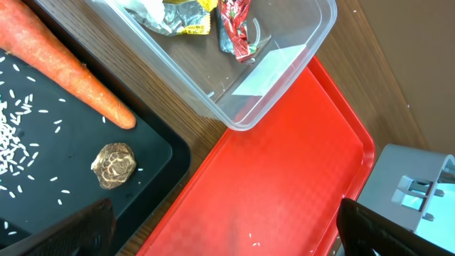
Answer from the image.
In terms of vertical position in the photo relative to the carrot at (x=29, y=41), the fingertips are further down.
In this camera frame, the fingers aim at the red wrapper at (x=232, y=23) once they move up.
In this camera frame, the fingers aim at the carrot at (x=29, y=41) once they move up.
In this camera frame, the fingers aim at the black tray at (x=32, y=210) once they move down.
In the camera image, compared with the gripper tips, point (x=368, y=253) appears lower.
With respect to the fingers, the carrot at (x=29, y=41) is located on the left.
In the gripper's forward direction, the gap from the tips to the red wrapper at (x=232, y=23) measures 0.238 meters.
